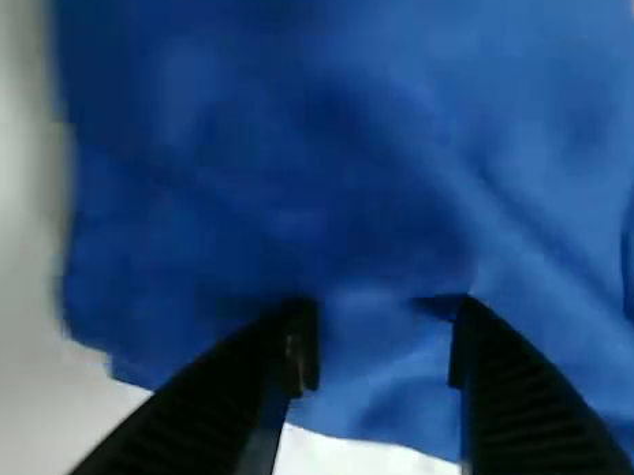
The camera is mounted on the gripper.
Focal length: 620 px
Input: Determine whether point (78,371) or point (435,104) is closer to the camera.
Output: point (435,104)
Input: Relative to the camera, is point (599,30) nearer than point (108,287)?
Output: yes
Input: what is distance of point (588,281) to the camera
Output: 14.6 centimetres
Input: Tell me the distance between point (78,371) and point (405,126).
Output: 10.7 centimetres
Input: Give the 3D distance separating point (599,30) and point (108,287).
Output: 12.2 centimetres
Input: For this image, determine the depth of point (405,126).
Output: 12.9 centimetres
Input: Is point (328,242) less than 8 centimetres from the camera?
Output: no
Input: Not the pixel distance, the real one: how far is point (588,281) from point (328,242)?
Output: 6.3 centimetres
